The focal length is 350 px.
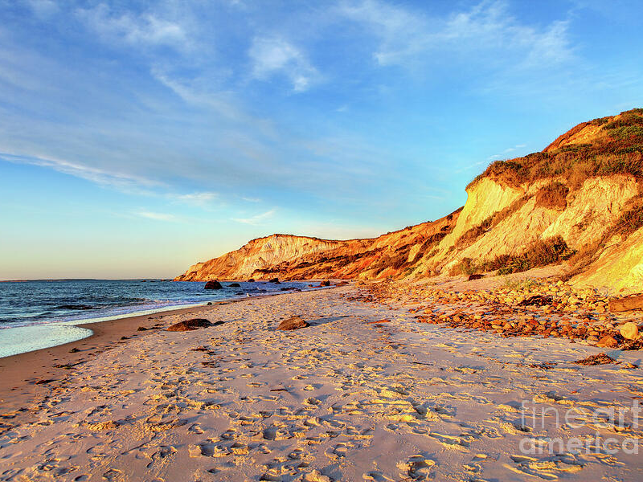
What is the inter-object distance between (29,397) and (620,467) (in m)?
6.86

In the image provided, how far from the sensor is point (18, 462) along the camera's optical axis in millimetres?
3053

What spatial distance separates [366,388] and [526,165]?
870 inches

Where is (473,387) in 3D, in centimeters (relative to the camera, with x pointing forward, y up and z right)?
(412, -170, 175)

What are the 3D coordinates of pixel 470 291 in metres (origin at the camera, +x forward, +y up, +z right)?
(12.27, -1.74, 5.12)

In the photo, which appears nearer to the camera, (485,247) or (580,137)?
(485,247)

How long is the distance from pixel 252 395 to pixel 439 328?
16.1 ft

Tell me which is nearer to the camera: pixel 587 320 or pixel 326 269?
pixel 587 320

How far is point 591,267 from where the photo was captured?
10119 millimetres

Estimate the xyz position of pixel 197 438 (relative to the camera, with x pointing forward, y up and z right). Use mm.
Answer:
(3264, -1883, -1187)

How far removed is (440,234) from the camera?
1286 inches

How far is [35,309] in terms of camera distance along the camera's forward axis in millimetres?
19492

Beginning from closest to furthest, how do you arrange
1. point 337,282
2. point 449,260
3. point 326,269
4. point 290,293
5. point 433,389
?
1. point 433,389
2. point 449,260
3. point 290,293
4. point 337,282
5. point 326,269

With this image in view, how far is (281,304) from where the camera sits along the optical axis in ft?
57.3

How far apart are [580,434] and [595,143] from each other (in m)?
21.0

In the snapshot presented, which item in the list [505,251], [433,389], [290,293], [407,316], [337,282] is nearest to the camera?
[433,389]

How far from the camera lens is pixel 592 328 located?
20.2ft

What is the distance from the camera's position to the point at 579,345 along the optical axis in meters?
5.52

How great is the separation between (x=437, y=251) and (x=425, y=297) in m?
13.9

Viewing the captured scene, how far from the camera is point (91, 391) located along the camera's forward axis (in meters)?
4.99

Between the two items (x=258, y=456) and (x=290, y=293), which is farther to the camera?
(x=290, y=293)

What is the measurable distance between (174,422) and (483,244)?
61.8 ft

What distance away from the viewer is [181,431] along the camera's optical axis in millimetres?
3410
